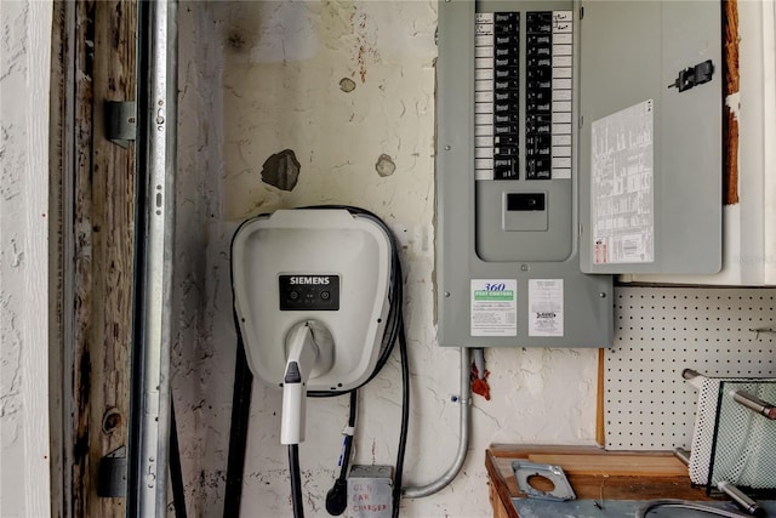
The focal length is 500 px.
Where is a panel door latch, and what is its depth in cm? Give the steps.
Location: (694, 75)
Opposite edges: (669, 87), (713, 66)
Size in the image = sqrt((713 - 669)^2 + (87 - 66)^2) = 49 px
Physical size ≈ 7.9 cm
Distance = focal length * physical size / size in the image = 500 * 7.9 / 49 = 80.6 cm
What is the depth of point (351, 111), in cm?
124.3
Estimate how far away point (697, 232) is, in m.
0.826
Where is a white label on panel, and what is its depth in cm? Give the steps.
Location: (623, 187)
Opposite edges: (620, 263), (626, 108)
Size in the image = sqrt((626 - 620)^2 + (263 - 108)^2) = 155 px
Physical size ≈ 29.5 cm
Distance = focal length * physical size / size in the image = 500 * 29.5 / 155 = 95.2 cm
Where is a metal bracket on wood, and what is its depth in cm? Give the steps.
Location: (113, 474)
Opposite edges: (108, 496), (119, 447)
Size in the image = sqrt((119 - 108)^2 + (496 - 447)^2) = 50 px
Physical size ≈ 9.4 cm
Distance = focal length * physical size / size in the image = 500 * 9.4 / 50 = 94.0 cm
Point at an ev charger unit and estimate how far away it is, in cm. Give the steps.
Location: (312, 302)
Opposite edges: (302, 440), (317, 210)
Size in the image = sqrt((317 - 302)^2 + (440 - 210)^2) = 230 px
Physical size ≈ 51.8 cm
Distance = focal length * physical size / size in the image = 500 * 51.8 / 230 = 112.6 cm
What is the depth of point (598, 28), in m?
1.030
